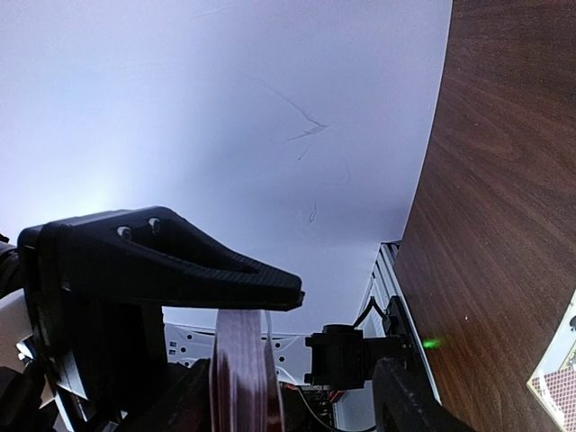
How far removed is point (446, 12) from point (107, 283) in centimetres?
44.5

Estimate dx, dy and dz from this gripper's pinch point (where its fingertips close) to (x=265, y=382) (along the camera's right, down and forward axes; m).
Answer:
(-0.009, -0.009, -0.019)

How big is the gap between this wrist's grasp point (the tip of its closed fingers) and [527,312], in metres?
0.21

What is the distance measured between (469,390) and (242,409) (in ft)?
0.94

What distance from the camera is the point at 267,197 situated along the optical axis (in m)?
0.50

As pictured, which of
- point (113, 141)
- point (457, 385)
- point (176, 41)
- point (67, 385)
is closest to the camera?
point (67, 385)

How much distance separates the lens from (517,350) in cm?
18.6

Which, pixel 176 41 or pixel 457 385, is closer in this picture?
pixel 457 385

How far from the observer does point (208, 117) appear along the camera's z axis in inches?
16.93

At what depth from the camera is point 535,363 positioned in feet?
0.53

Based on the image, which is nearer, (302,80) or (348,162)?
(302,80)

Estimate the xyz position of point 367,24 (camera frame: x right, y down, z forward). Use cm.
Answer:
(10.3, -25.9, 35.5)

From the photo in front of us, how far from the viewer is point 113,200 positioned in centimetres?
49.7

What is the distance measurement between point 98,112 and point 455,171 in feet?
1.73

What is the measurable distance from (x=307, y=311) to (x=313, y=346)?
1.020ft

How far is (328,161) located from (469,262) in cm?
26.7

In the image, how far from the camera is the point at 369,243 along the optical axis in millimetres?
561

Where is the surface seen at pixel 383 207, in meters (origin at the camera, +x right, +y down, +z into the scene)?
(0.159, -0.011, 0.518)

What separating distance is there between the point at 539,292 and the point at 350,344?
239 millimetres

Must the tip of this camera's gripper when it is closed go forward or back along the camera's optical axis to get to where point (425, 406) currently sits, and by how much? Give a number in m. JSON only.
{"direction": "back", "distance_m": 0.031}

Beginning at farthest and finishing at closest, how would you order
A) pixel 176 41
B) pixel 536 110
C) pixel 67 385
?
pixel 176 41
pixel 536 110
pixel 67 385

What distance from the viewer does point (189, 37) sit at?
0.36 m

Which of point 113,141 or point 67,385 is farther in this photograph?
point 113,141

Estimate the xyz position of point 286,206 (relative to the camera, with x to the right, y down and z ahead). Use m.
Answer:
(-0.010, -0.012, 0.514)

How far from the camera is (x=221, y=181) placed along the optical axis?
48.7cm

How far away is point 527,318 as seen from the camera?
0.18 meters

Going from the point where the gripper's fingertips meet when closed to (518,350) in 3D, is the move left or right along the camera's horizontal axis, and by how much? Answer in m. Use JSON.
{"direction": "right", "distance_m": 0.184}
